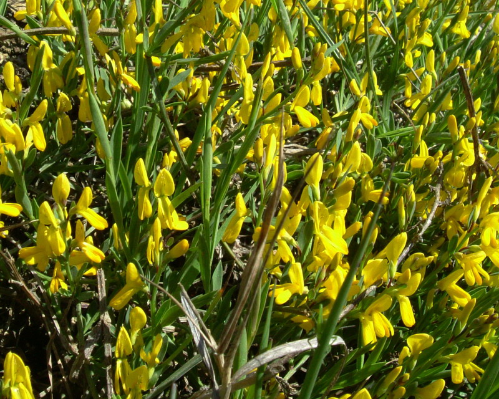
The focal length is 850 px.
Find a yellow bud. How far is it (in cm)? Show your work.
Location: (314, 170)
Endpoints: (312, 185), (317, 152)
Apparent size = sqrt((317 - 312)**2 + (185 - 152)**2) = 33 px
True size ~ 1.1 cm
Depth = focal length * true size / apparent size = 850 * 1.1 / 33 = 28.3 cm
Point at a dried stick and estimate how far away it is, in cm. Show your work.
Location: (472, 114)
Endpoints: (462, 67), (481, 169)
Apparent size = sqrt((481 - 462)**2 + (169 - 67)**2) = 104 px
True size ~ 4.1 cm
Depth = focal length * true size / apparent size = 850 * 4.1 / 104 = 33.5 cm
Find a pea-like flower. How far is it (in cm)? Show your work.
Location: (128, 288)
Endpoints: (115, 310), (137, 270)
Apparent size = sqrt((137 - 115)**2 + (310 - 270)**2) = 46 px
True size ~ 1.4 cm
Depth = focal length * true size / apparent size = 850 * 1.4 / 46 = 25.9 cm
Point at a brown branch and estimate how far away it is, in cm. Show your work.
Location: (253, 65)
Endpoints: (196, 69), (310, 60)
Apparent size = sqrt((310 - 196)**2 + (69 - 60)**2) = 114 px
True size ~ 4.9 cm
Depth = focal length * true size / apparent size = 850 * 4.9 / 114 = 36.5 cm
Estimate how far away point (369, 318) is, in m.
0.273
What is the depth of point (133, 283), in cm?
26.6
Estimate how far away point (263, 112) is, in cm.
30.4
